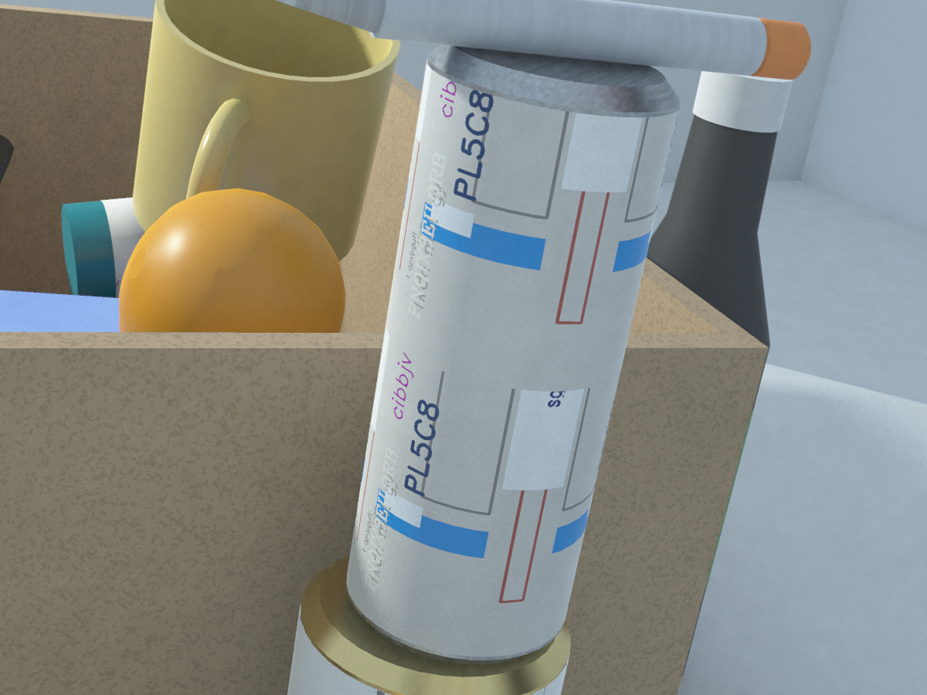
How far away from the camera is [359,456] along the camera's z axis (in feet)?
1.23

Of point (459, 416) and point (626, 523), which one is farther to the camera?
point (626, 523)

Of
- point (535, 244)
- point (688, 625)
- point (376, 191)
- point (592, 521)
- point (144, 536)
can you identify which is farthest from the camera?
point (376, 191)

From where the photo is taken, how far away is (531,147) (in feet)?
0.91

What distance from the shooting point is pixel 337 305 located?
1.468ft

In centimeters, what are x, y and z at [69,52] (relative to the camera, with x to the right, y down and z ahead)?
(-18.8, -14.1, 68.9)

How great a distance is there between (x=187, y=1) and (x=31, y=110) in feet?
0.56

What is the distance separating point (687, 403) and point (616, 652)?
84 millimetres

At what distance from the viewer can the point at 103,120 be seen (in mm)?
709

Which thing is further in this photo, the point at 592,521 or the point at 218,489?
the point at 592,521

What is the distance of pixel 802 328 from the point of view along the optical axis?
9.989 ft

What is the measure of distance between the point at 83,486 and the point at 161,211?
0.22 m

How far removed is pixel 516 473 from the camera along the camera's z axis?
0.30 metres

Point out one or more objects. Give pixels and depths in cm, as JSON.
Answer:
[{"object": "can", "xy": [504, 344], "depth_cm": 29.3}]

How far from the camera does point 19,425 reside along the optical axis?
337mm

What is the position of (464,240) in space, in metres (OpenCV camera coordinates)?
(0.000, -0.021, 0.289)

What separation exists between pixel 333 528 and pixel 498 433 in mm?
96

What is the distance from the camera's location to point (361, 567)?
329mm
